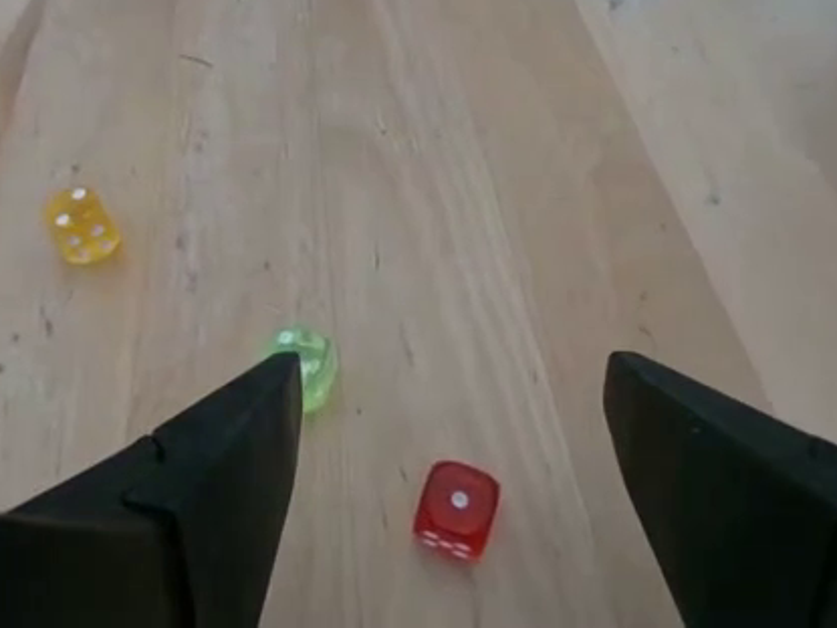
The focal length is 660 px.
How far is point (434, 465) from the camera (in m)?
0.124
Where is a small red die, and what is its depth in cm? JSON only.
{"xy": [458, 509], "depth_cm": 11.9}
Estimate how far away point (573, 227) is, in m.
0.171
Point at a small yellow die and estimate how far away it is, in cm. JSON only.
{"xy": [81, 223], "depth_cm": 15.6}
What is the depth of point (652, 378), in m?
0.092
